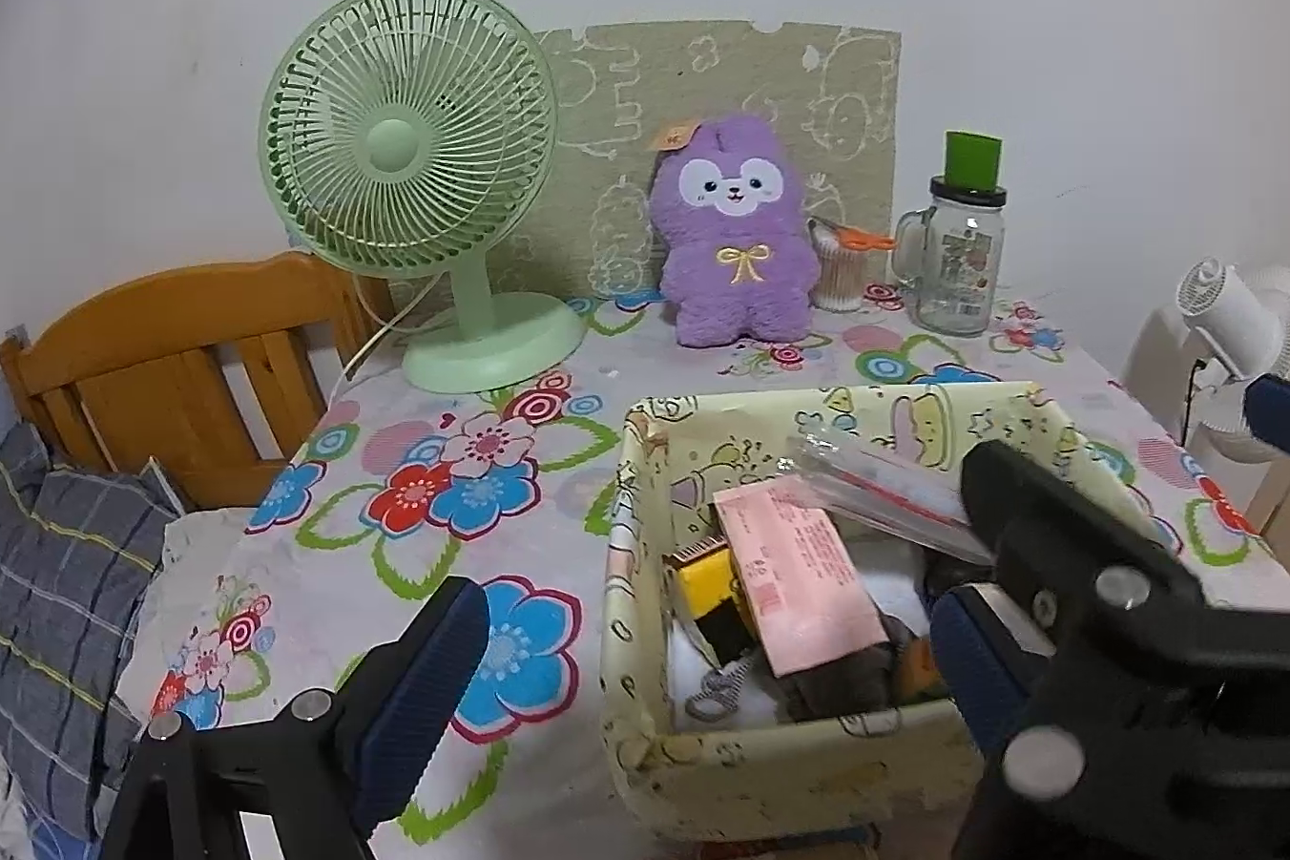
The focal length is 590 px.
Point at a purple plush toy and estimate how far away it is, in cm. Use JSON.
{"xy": [737, 232], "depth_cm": 47.1}
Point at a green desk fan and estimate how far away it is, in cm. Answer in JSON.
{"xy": [405, 165], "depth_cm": 31.1}
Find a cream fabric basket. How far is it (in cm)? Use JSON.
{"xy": [787, 791], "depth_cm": 13.0}
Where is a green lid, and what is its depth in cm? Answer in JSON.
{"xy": [974, 162], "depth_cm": 43.3}
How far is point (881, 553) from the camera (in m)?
0.283
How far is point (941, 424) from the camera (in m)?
0.254
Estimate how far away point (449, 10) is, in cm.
27.5
